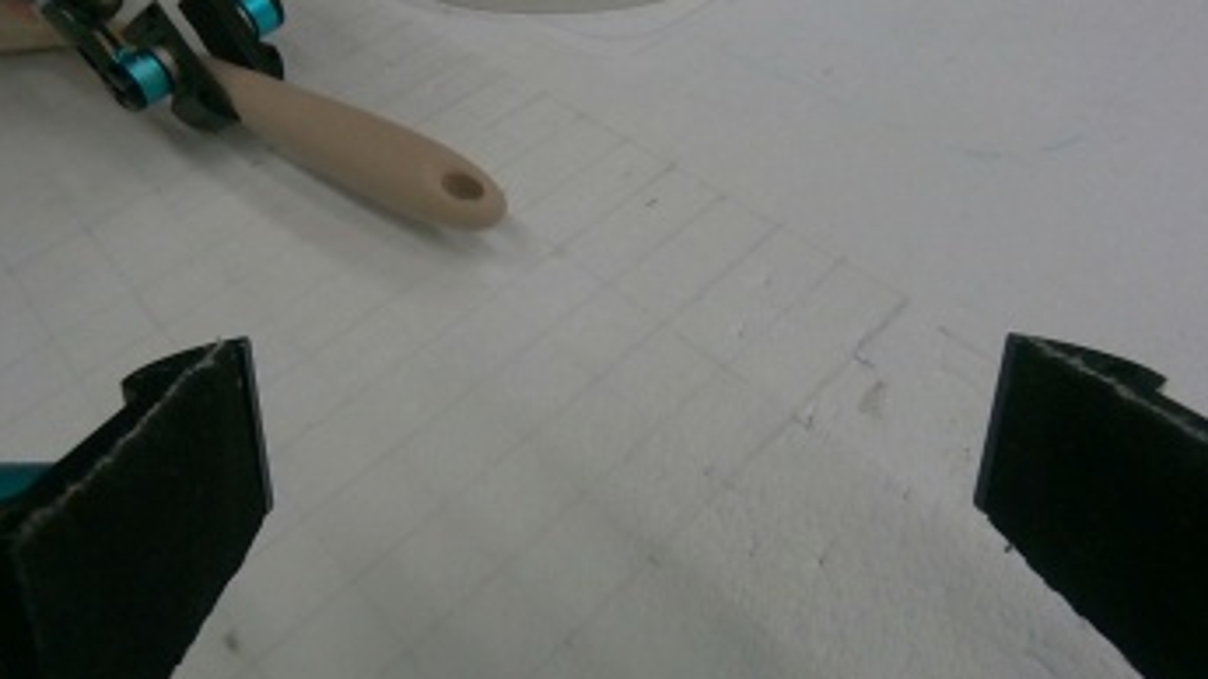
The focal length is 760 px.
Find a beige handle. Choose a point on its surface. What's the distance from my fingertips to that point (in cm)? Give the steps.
Where the fingertips would meet: pixel (598, 379), depth ≈ 11.2 cm
Beige handle: pixel (362, 152), depth ≈ 21.3 cm
Forward = object depth − fingertip depth = 21.3 − 11.2 = 10.1 cm
Right of the fingertips ≈ -5.8 cm
Down from the fingertips ≈ -5.8 cm
Total distance = √(forward² + right² + down²) = √(10.1² + (-5.8)² + (-5.8)²) = 13.0 cm
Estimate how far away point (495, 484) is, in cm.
16.6
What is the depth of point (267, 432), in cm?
18.0
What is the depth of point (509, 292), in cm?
20.2
